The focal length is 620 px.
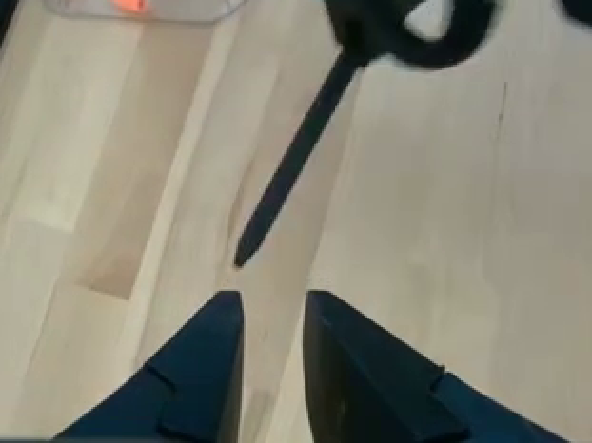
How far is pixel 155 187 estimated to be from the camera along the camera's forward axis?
351 mm

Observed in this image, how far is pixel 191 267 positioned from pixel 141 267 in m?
0.029

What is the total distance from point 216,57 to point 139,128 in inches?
2.46

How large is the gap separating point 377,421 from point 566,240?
10.75 inches

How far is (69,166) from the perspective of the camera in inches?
14.26

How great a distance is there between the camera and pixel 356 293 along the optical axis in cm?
32.1

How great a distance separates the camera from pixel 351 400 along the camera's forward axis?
0.077 meters

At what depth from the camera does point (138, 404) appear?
0.211ft

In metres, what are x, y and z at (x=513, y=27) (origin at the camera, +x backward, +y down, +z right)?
(-0.346, -0.104, 0.115)

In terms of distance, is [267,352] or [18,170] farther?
[18,170]

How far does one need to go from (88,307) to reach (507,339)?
219 mm

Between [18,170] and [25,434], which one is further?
[18,170]

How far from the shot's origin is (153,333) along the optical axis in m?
0.330

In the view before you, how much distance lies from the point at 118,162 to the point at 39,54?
0.102 m

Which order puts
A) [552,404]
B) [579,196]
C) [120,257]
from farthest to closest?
[120,257]
[579,196]
[552,404]

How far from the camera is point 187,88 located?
36.4cm

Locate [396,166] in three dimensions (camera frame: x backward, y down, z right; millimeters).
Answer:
(-335, -29, 52)

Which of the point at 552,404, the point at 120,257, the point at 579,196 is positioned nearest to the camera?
the point at 552,404

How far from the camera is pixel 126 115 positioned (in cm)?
36.6

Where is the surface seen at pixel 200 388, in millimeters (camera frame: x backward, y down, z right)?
(-69, 19, -11)

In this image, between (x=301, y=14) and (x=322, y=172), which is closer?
(x=322, y=172)

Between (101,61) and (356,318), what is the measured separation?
13.12 inches

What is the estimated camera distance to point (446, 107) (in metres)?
0.339
